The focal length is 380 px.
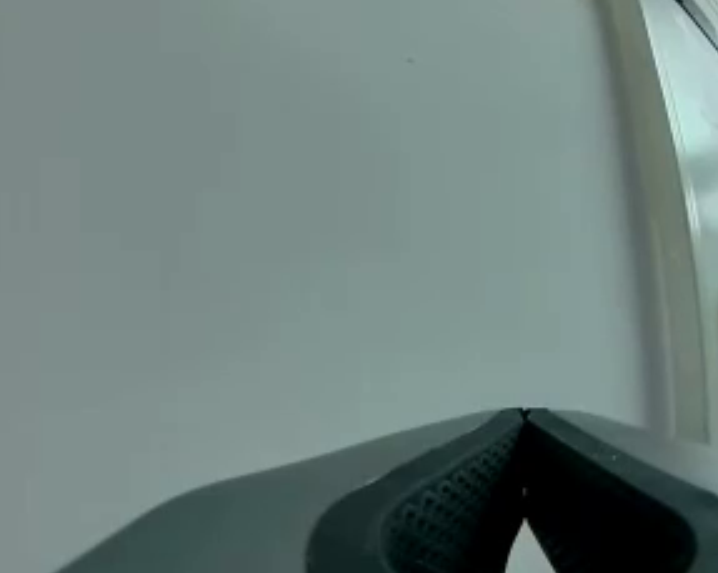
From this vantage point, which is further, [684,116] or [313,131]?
[684,116]

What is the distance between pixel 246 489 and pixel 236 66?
16.0 centimetres

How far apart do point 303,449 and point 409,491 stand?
3.61 inches

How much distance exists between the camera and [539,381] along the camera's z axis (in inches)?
7.64

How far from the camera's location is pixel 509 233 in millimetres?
200

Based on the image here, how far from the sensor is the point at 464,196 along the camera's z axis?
192mm

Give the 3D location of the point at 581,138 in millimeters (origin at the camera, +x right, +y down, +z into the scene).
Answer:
(163, -113, 237)

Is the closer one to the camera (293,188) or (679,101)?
(293,188)

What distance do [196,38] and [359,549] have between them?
0.189 metres

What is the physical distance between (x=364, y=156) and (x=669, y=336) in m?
0.278

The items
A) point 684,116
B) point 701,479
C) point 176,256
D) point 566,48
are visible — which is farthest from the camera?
point 684,116

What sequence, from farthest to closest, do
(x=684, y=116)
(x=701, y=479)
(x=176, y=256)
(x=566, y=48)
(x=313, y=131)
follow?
1. (x=684, y=116)
2. (x=566, y=48)
3. (x=313, y=131)
4. (x=176, y=256)
5. (x=701, y=479)

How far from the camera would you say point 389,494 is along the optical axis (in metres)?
0.069

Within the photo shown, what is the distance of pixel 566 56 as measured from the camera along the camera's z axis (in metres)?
0.245

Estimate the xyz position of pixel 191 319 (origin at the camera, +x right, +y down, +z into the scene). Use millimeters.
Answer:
(-61, 12, 146)

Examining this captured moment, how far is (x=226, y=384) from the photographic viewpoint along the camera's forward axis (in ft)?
0.484

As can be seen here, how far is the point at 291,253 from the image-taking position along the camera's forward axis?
16.0cm

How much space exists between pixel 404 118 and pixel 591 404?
0.207 meters

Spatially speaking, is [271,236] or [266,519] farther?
[271,236]

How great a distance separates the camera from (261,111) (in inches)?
6.36

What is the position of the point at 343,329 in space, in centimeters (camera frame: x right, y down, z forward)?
(-0.6, 1.7, 16.4)

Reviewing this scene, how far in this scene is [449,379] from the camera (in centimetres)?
17.6

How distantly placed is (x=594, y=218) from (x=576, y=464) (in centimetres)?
21.6
